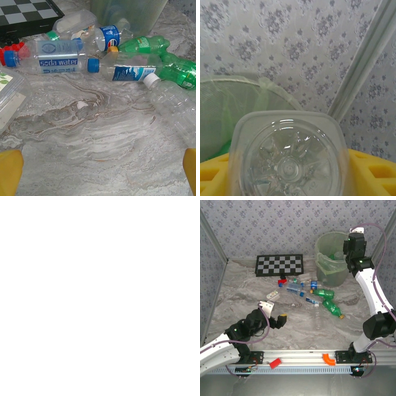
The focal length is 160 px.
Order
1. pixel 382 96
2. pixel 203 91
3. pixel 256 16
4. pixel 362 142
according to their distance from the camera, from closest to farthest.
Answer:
pixel 203 91, pixel 256 16, pixel 382 96, pixel 362 142

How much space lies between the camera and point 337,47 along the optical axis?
1.359 feet

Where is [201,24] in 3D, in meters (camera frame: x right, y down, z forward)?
(-0.176, -0.134, 0.280)

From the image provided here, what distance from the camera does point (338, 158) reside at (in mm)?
81

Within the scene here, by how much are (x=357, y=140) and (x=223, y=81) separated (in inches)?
17.54

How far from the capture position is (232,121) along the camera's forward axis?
1.120 feet

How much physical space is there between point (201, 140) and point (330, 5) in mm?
393

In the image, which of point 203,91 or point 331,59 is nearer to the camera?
point 203,91

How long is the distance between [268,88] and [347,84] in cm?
31.3

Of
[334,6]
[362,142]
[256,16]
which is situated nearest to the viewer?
[256,16]

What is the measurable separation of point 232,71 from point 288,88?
16.0 cm

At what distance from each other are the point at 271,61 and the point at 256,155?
1.085 ft

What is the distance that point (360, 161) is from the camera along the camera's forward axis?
0.08 m

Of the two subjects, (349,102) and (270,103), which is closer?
(270,103)

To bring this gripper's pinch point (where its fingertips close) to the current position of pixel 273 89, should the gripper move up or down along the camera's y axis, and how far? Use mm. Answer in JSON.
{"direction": "up", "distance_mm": 51}

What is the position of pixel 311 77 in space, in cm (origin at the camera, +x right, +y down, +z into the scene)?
(3.9, -5.8, 46.1)

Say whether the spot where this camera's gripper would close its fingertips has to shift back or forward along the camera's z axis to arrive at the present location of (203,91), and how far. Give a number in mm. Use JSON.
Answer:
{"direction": "forward", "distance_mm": 176}

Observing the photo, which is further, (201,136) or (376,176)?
(201,136)

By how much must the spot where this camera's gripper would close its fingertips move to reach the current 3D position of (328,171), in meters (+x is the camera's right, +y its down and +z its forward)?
(0.018, 0.000, -0.015)

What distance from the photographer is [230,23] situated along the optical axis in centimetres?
29.5

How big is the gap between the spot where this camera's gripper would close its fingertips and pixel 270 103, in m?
0.20

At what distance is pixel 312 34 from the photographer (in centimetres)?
36.7

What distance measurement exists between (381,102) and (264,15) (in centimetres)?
35.7

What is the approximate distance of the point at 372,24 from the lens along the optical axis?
1.296 feet

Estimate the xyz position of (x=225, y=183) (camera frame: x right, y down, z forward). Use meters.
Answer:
(-0.031, 0.037, 0.067)

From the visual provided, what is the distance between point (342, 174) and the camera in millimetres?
78

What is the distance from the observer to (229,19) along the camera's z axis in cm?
29.0
